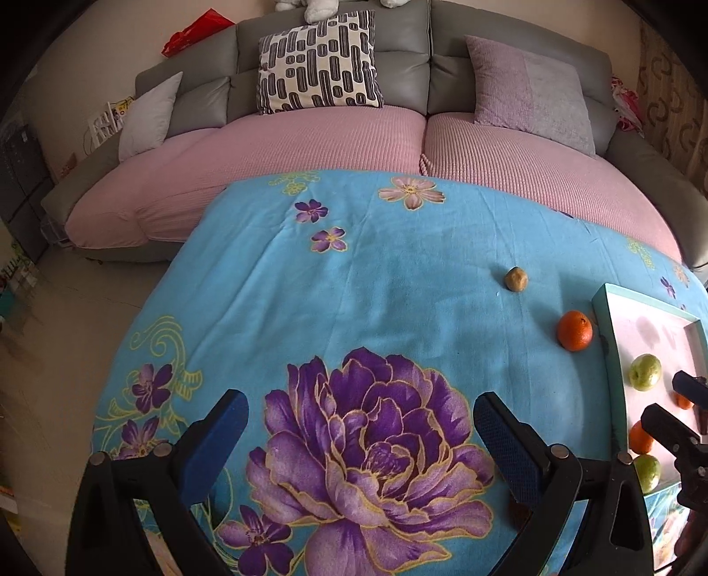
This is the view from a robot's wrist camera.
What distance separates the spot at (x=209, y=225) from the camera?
It's roughly 31.8 centimeters from the lens.
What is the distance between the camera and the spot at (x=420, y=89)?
The spot at (x=420, y=89) sits about 66.1 centimeters away.
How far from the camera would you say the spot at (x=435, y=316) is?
About 23.2 centimeters from the camera.
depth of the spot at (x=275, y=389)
I'd say 19.6 centimeters.
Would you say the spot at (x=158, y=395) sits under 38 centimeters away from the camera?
yes
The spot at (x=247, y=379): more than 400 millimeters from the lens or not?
no
